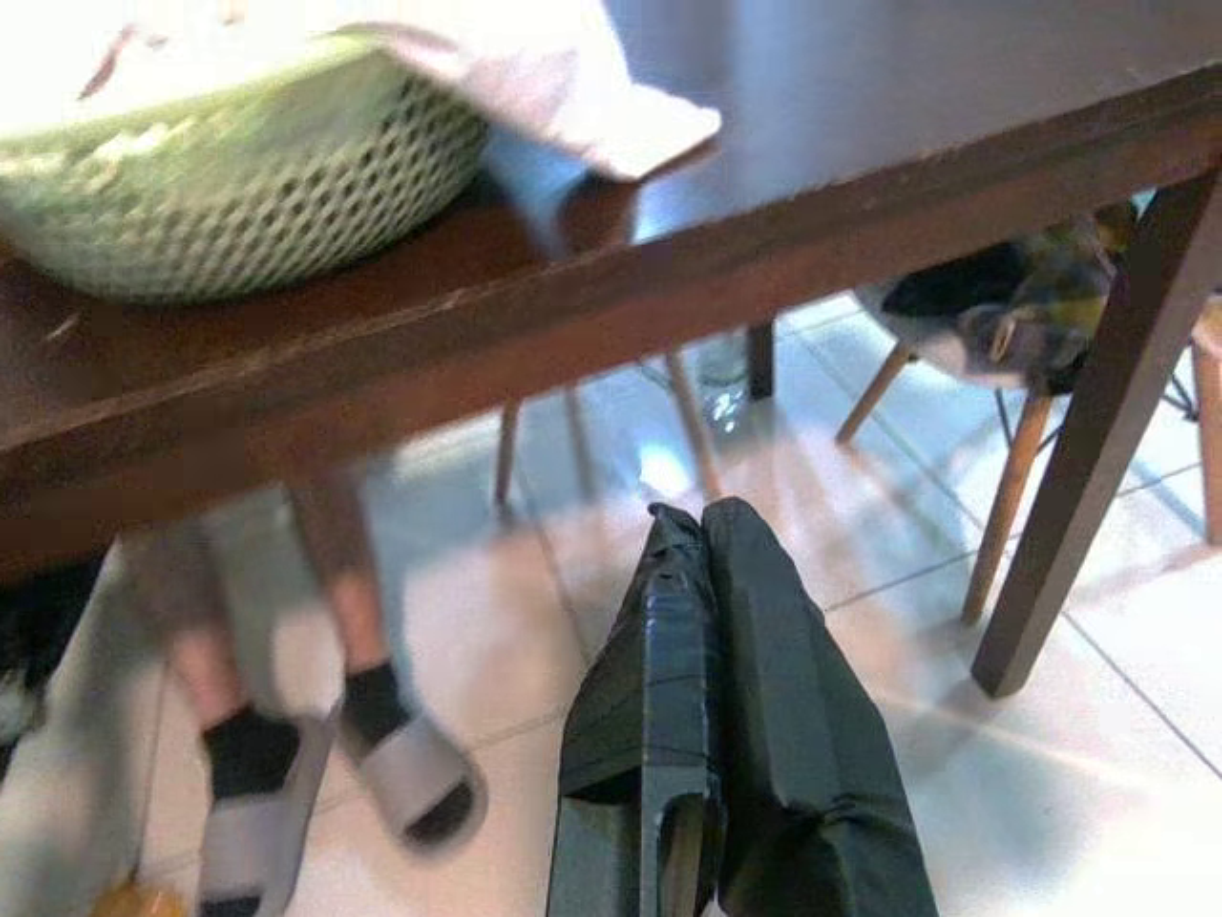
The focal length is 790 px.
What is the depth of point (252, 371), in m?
0.316
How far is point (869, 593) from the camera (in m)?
1.024
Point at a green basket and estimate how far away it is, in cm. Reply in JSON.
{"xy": [260, 182], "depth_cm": 30.0}
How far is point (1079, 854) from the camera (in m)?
0.781
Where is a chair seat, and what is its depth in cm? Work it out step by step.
Location: (936, 339)
Opposite edges: (923, 360), (956, 320)
Span in pixels = √((956 - 923)² + (360 - 320)²) = 52 px
Physical span ≈ 4.8 cm
Depth = focal length × physical span / span in pixels = 790 × 4.8 / 52 = 72.9 cm
